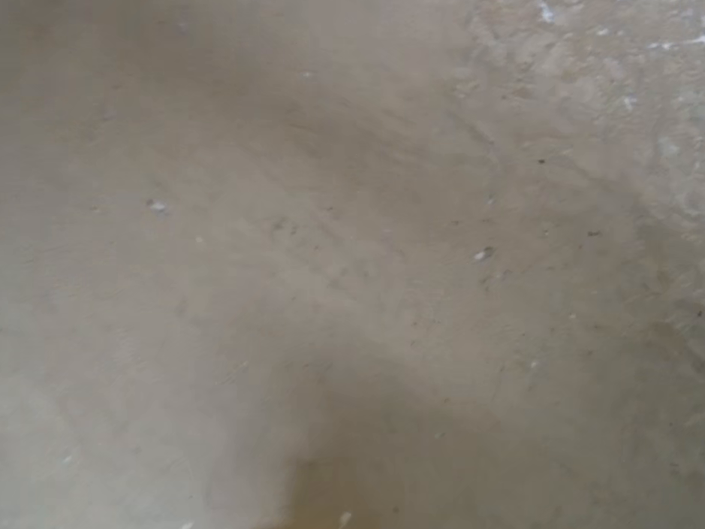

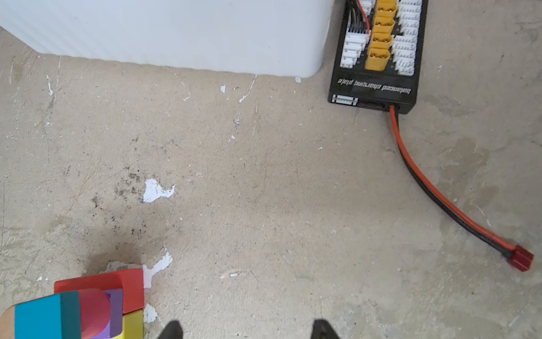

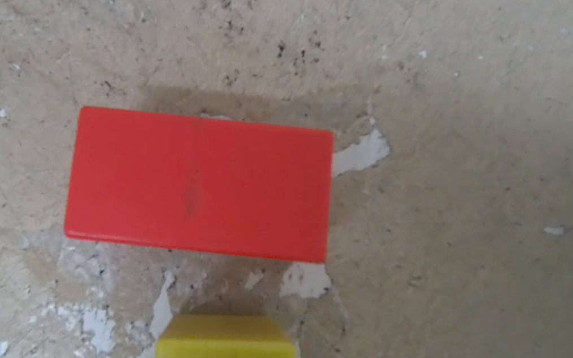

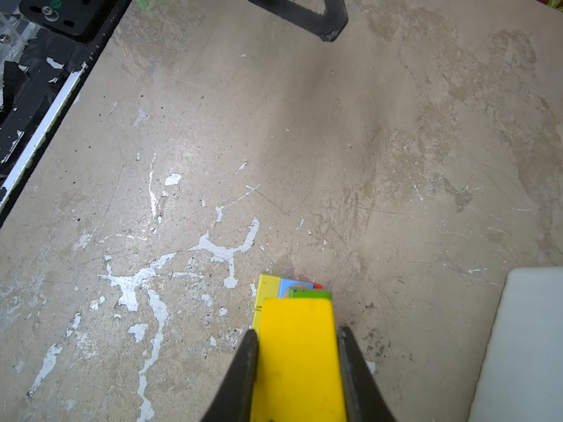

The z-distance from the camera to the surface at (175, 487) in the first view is 130 mm.
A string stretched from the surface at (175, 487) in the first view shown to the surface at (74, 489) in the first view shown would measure 27 mm.
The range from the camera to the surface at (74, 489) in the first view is 129 mm.
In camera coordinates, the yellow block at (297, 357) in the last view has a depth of 86 mm.
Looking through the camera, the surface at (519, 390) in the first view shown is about 135 mm away.
